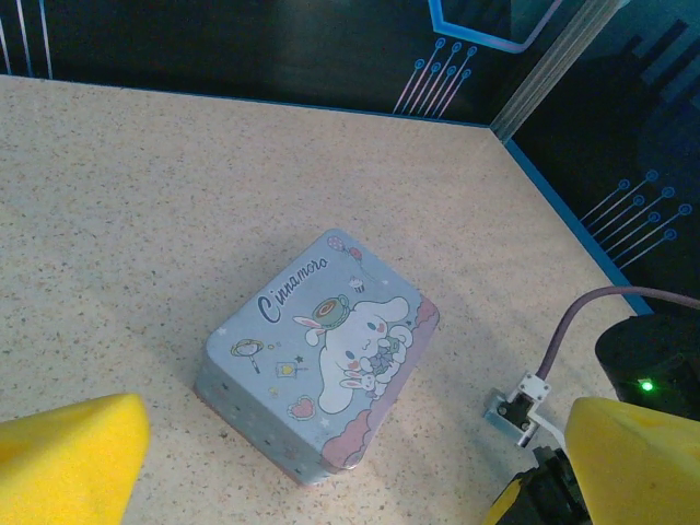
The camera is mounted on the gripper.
From the camera, the point at (x=518, y=229) is more distant than the point at (x=202, y=30) by 16.0 cm.
The segment joining the tin box at (x=328, y=361) and the point at (x=595, y=47) has a length of 76.5 cm.
The z-distance from the camera to the point at (x=595, y=47) is 73.8 cm.
Comparing the point at (x=342, y=494) with the point at (x=637, y=173), the object at greater depth is the point at (x=637, y=173).
The tin box at (x=328, y=361) lies at roughly 30.8 cm from the camera.
The point at (x=350, y=419) has a depth from the camera of 28.8 cm.
